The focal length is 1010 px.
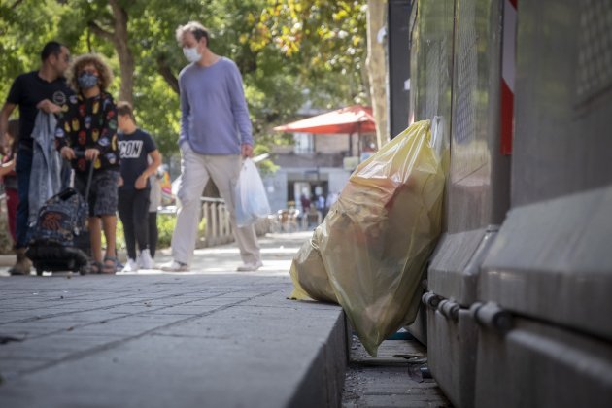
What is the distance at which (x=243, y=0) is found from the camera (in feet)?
84.9

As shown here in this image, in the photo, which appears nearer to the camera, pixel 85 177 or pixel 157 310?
pixel 157 310

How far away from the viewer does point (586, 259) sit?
1.93m

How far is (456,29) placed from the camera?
4211mm

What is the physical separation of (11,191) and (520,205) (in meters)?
8.60

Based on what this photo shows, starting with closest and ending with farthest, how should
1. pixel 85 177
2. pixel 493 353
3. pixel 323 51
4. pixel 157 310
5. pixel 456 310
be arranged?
1. pixel 493 353
2. pixel 456 310
3. pixel 157 310
4. pixel 85 177
5. pixel 323 51

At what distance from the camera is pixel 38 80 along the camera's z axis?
9.77 metres

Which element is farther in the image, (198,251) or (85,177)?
(198,251)

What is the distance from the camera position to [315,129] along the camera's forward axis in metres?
22.5

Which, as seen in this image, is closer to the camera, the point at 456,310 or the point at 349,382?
the point at 456,310

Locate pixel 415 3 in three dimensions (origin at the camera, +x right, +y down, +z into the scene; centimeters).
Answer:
(68, -125, 628)

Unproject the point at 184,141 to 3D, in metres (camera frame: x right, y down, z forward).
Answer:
(-1.23, -0.63, 10.16)

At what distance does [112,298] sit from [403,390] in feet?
6.08

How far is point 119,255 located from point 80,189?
587 cm

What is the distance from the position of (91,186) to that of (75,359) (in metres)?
7.19

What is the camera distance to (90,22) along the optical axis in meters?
23.2

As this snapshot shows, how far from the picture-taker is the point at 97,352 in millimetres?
2715

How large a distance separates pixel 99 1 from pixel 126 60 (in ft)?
7.24

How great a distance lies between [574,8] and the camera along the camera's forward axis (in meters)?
2.19

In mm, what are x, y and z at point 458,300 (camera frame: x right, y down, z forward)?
(486, 309, 3230)

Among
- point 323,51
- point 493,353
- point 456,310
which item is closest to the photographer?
point 493,353

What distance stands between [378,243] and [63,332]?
1586 mm

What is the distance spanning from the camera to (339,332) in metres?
3.98
